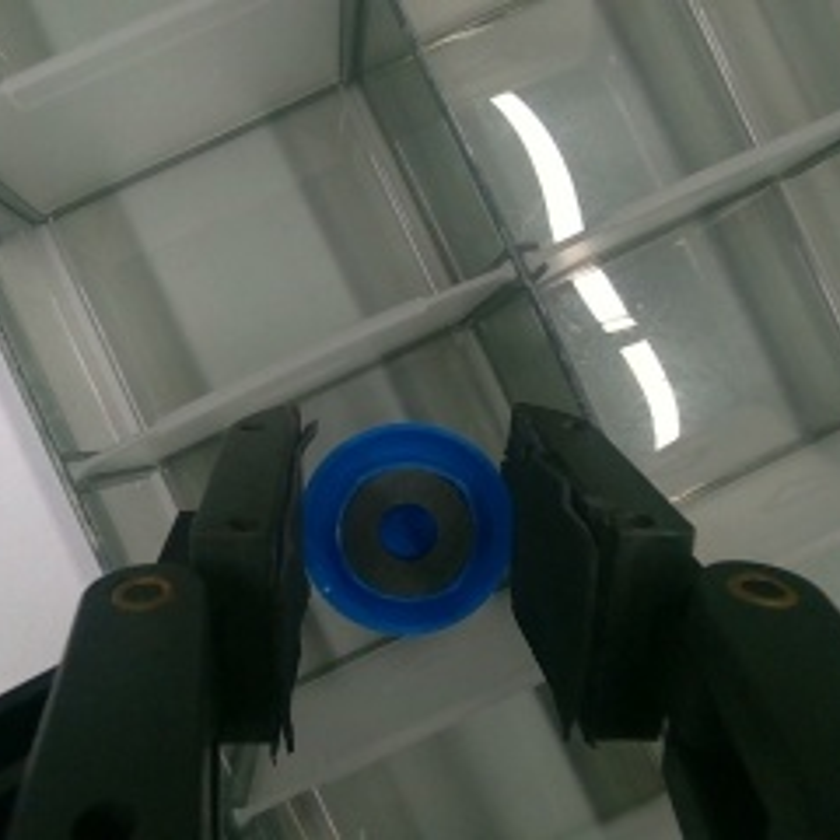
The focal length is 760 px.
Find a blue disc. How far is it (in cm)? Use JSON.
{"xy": [407, 449], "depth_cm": 9.0}
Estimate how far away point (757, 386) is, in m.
0.140
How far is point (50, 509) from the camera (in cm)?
13.7
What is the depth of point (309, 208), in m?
0.137
